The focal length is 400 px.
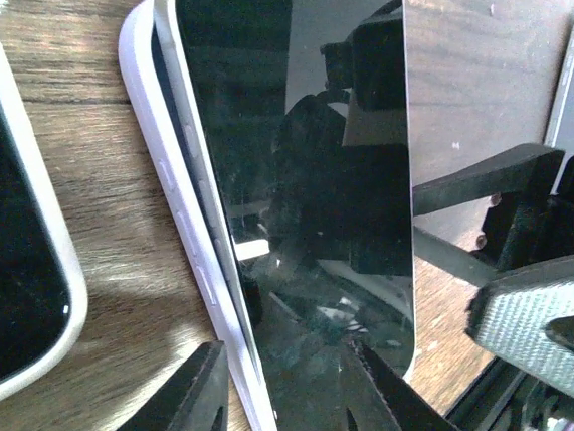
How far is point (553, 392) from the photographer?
1.181ft

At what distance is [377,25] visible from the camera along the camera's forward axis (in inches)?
4.11

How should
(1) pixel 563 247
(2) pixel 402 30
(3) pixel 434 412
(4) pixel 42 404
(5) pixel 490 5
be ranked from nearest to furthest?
(3) pixel 434 412, (4) pixel 42 404, (2) pixel 402 30, (1) pixel 563 247, (5) pixel 490 5

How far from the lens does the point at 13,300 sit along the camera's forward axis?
2.53 inches

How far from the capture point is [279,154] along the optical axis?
9.1cm

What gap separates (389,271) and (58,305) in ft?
0.330

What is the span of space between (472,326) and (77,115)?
9.6 cm

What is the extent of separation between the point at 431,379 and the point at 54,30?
8.80 inches

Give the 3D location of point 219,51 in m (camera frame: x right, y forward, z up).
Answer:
(-0.013, 0.077, 0.032)

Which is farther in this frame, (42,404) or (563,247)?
(563,247)

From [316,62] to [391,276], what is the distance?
0.078 metres

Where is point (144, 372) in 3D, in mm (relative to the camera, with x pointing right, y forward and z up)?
(-35, 95, -38)

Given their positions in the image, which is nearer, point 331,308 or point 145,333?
point 145,333

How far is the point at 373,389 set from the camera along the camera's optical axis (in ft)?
0.222

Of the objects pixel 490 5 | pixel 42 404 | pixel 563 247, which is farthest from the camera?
pixel 490 5

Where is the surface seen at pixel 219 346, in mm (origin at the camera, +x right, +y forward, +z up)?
(-15, 88, -30)

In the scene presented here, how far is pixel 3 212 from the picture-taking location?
0.062 m

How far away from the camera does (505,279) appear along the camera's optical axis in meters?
0.088

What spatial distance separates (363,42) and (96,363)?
10.1cm

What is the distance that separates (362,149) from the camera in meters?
0.109

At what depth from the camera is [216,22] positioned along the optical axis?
7.5cm

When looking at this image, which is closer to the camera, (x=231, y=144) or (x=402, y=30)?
(x=231, y=144)

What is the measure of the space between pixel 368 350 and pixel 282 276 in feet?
0.091
